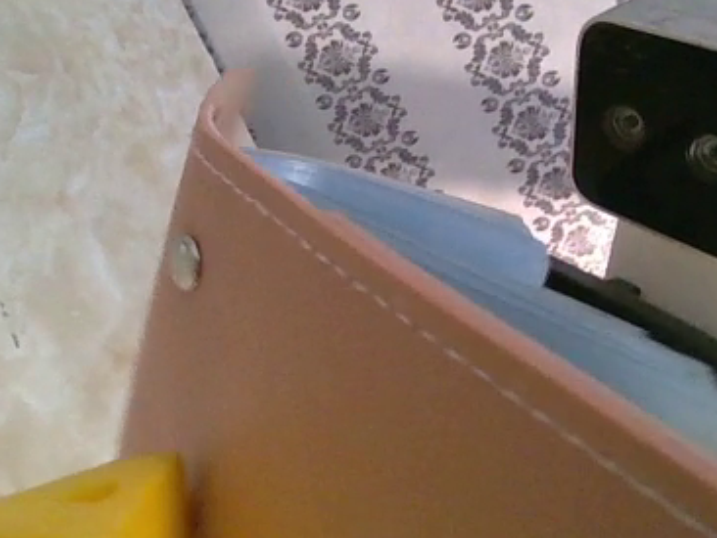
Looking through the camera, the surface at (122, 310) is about 40 cm away.
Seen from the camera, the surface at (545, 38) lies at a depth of 62 cm.
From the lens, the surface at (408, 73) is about 65 cm away.
